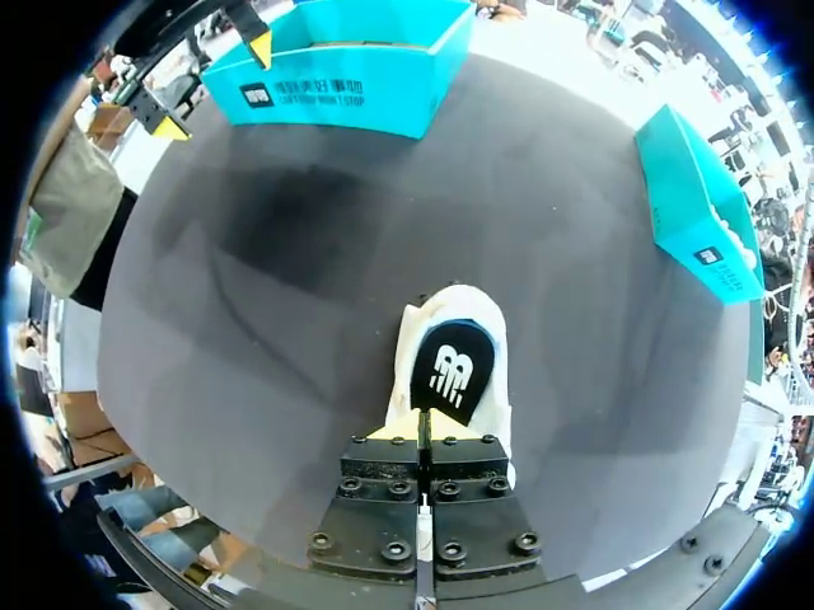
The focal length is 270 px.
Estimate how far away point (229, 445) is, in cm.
24.3
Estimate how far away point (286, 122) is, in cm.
30.0
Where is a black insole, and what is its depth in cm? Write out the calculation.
Position in the image: (453, 367)
Opposite edges: (418, 356), (489, 380)
Size in the image = √((489 - 418)² + (380 - 356)²) = 75 px
Physical size ≈ 5.8 cm
Distance = focal length · physical size / size in the image = 270 · 5.8 / 75 = 20.9 cm
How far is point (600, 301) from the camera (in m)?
0.298
